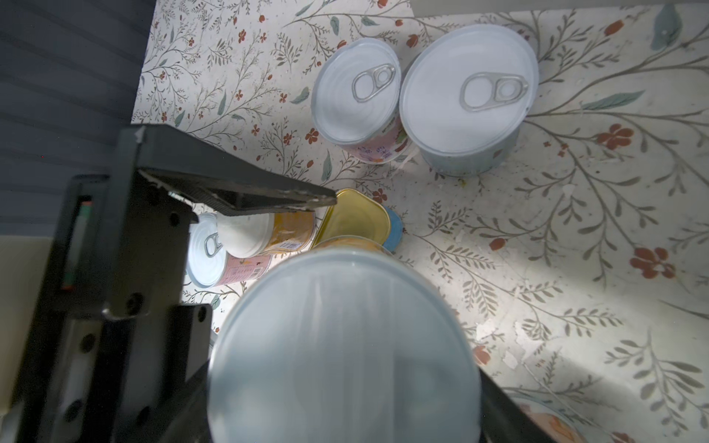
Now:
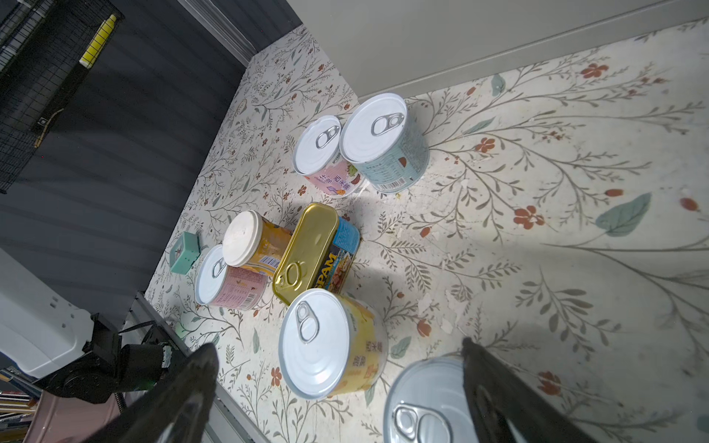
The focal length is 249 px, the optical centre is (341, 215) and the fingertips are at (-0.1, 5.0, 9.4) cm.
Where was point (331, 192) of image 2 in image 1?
[363, 158]
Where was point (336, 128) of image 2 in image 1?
[390, 70]
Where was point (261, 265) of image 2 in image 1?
[272, 249]
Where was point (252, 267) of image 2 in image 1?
[261, 255]
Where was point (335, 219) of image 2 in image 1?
[386, 226]
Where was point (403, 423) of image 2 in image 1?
out of view
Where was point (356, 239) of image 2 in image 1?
[399, 232]
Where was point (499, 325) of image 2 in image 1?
[577, 376]
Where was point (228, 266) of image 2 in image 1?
[230, 253]
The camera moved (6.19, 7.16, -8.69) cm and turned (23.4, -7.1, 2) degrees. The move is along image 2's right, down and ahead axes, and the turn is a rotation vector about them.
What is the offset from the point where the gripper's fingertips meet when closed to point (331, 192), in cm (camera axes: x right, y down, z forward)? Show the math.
In image 1: (363, 158)
Lens distortion: small
With the camera's turn undone = (363, 158) rotated by (-23.4, 7.1, -2) degrees = (394, 260)
Disparity in y = 260 − 192 = 68 px
Pixels from centre = 260 − 215 = 45 px
Depth = (focal length × move down − pixels from centre × move ahead) ÷ disparity = (249 × 7.16 − 45 × (-8.69)) ÷ 68 = (1782.84 − (-391.05)) ÷ 68 = 2173.89 ÷ 68 = 32.0 cm
Right of the camera = (x − centre x) × depth ÷ focal length = (331 − 341) × 32.0 ÷ 249 = -1.3 cm
Down from the camera = (y − centre y) × depth ÷ focal length = (192 − 215) × 32.0 ÷ 249 = -3.0 cm
From the fingertips = (right, down, depth) − fingertips = (-1.3, -3.0, 32.0) − (-0.1, 5.0, 9.4) = (-1.2, -8.0, 22.6) cm
Between the fingers? no
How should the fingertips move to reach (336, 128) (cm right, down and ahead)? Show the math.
In image 1: (390, 70)
Lens distortion: small
With the camera's turn undone = (390, 70) rotated by (-23.4, 7.1, -2) degrees = (412, 181)
Disparity in x = 412 − 336 = 76 px
Pixels from centre = 412 − 341 = 71 px
Depth = (focal length × move right − pixels from centre × move ahead) ÷ disparity = (249 × 6.19 − 71 × (-8.69)) ÷ 76 = (1541.31 − (-616.99)) ÷ 76 = 2158.3 ÷ 76 = 28.4 cm
Right of the camera ≈ -0.6 cm
Down from the camera ≈ -9.3 cm
From the fingertips = (right, down, depth) − fingertips = (-0.6, -9.3, 28.4) − (-0.1, 5.0, 9.4) = (-0.5, -14.3, 19.0) cm
Between the fingers? no
